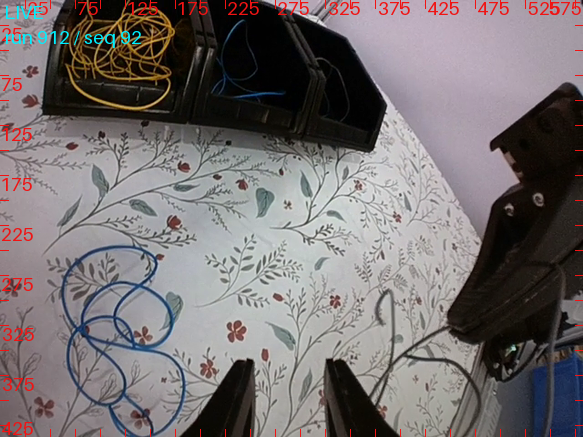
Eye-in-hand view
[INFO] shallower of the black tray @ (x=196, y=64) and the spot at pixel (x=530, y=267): the spot at pixel (x=530, y=267)
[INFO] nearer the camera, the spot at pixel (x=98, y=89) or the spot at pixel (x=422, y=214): the spot at pixel (x=98, y=89)
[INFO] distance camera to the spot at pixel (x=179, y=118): 23.3 cm
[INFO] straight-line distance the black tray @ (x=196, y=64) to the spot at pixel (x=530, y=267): 24.8 cm
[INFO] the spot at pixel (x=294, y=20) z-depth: 34.2 cm
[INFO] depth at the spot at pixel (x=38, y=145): 18.1 cm
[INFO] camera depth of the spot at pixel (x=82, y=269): 17.0 cm
